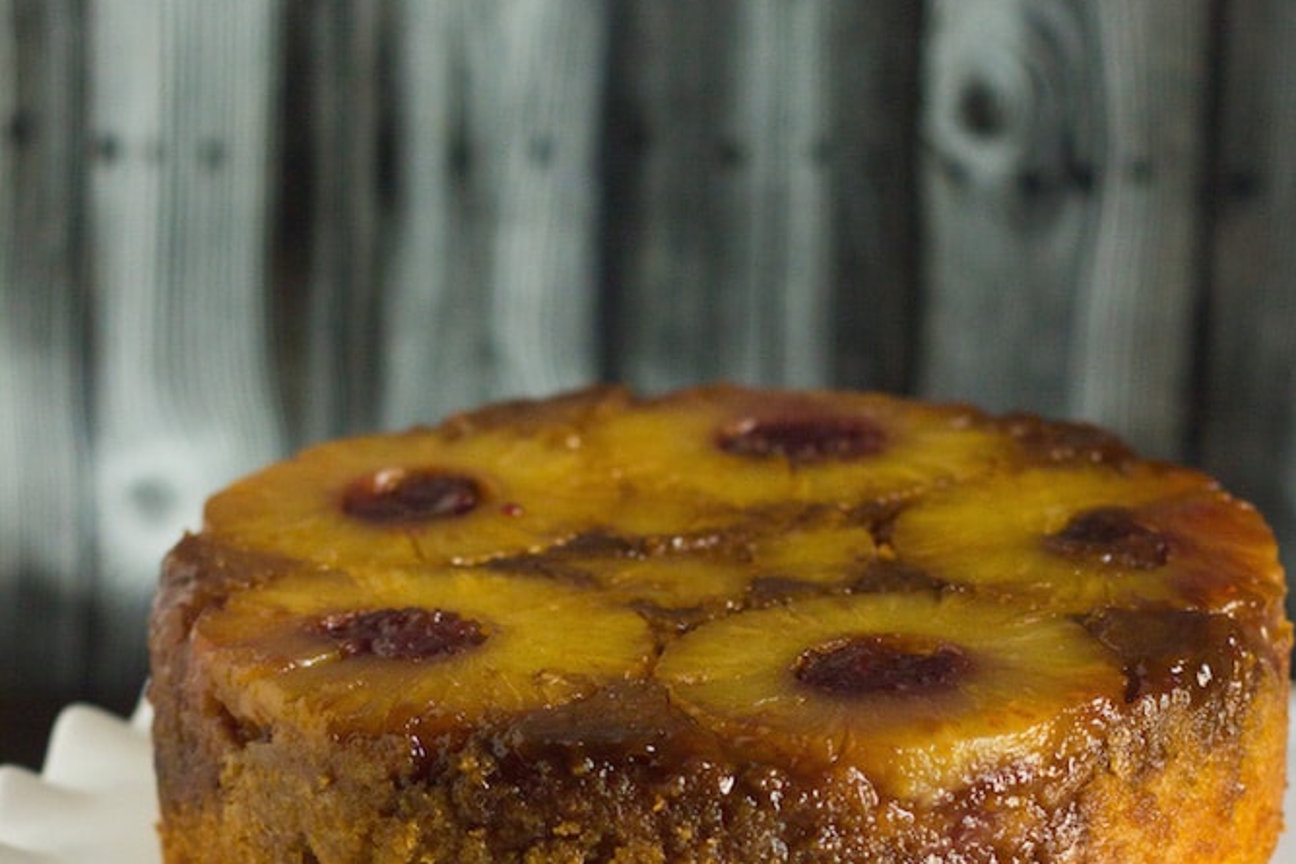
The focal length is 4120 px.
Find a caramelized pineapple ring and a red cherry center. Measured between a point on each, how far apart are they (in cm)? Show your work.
Caramelized pineapple ring: pixel (889, 684), depth ≈ 73.5 cm
Red cherry center: pixel (881, 666), depth ≈ 74.0 cm
Offset in the image plane ≈ 0.3 cm
Depth offset = 74.0 - 73.5 = 0.5 cm
Distance = √(offset in the image plane² + depth offset²) = √(0.3² + 0.5²) = 0.6 cm
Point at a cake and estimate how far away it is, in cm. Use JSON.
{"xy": [718, 711], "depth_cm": 73.0}
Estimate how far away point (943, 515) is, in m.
0.83
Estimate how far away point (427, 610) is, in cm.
76.8
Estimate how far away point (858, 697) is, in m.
0.73
